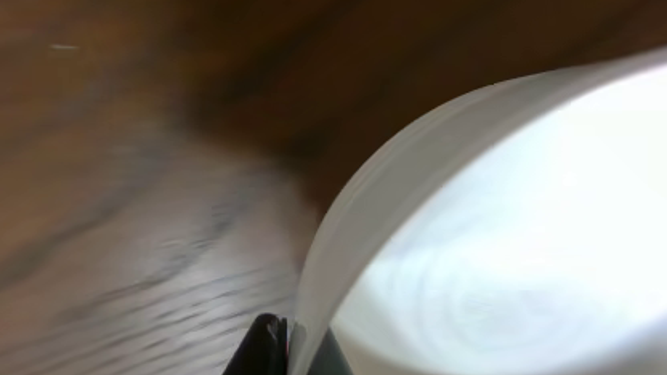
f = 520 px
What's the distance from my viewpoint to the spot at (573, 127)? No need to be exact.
about 12 cm
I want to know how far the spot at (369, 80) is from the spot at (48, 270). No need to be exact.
about 9 cm
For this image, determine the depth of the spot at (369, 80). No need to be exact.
about 11 cm
